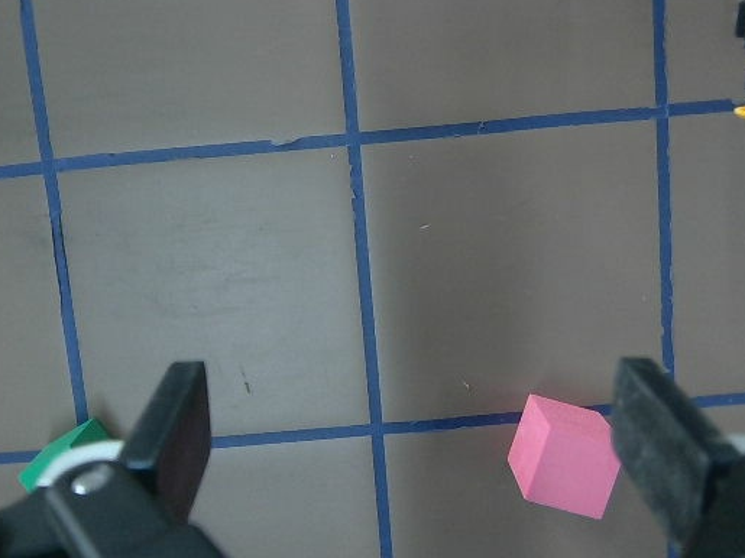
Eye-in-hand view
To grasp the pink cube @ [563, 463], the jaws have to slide right.
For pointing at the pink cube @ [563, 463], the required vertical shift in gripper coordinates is down.
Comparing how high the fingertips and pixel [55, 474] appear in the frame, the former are higher.
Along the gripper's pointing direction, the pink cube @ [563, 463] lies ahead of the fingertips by 292 millimetres.
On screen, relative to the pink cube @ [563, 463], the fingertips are higher.
